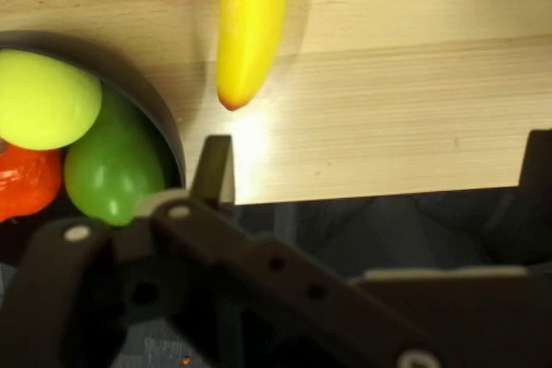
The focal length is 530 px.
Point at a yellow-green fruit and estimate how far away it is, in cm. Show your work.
Position in the image: (39, 94)
Edge pixels: (21, 147), (51, 58)
Size in pixels = sqrt((51 - 21)**2 + (147 - 58)**2) = 94 px
Actual size ~ 5.0 cm
Depth = focal length * actual size / size in pixels = 530 * 5.0 / 94 = 28.2 cm
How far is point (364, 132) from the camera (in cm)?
35.0
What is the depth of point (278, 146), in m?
0.361
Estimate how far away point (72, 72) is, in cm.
28.1
